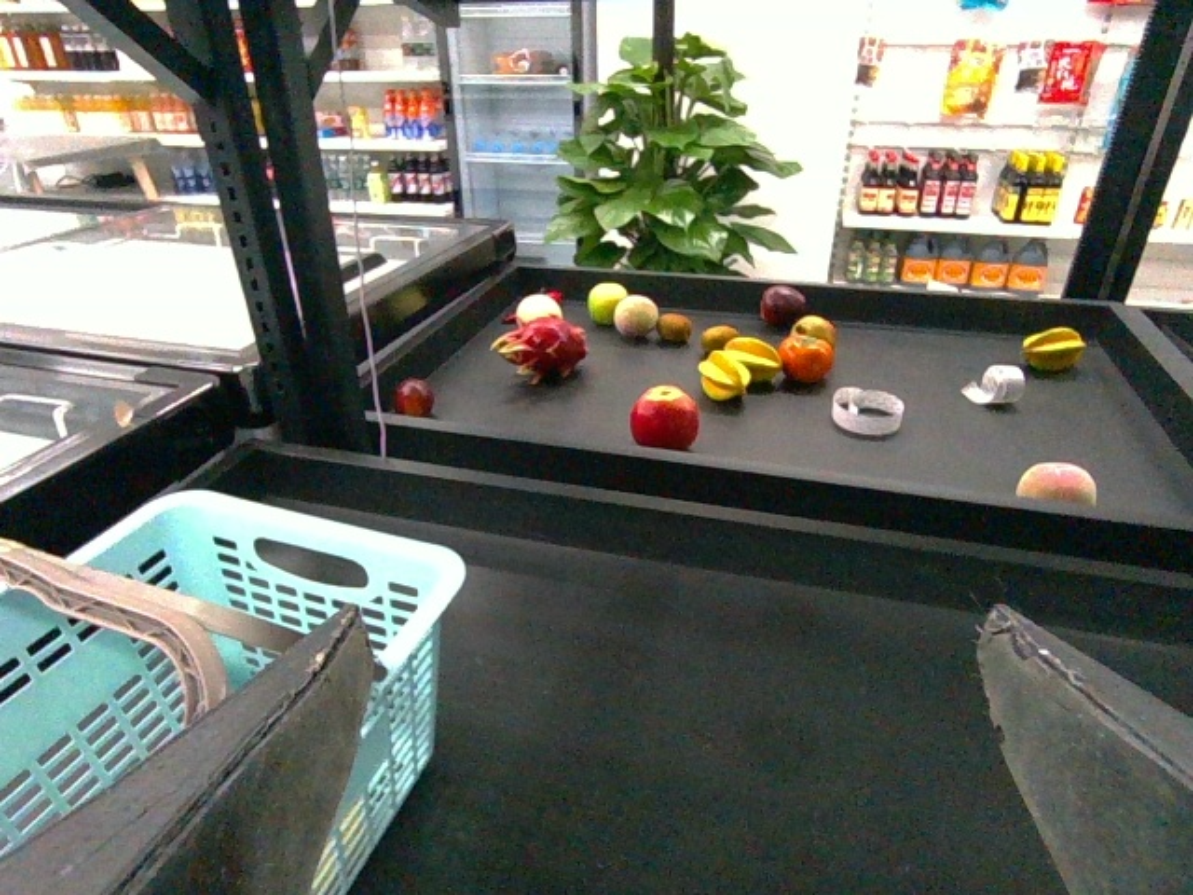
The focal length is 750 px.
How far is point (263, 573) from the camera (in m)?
0.55
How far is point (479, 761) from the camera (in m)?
0.58
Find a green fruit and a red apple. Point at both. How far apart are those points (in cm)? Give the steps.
Green fruit: pixel (606, 297), depth ≈ 140.0 cm
Red apple: pixel (664, 418), depth ≈ 98.0 cm
Gap in the image plane ≈ 25.9 cm
Depth gap = 140.0 − 98.0 = 42.0 cm
Straight-line distance = √(gap in the image plane² + depth gap²) = √(25.9² + 42.0²) = 49.3 cm
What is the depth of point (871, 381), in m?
1.18
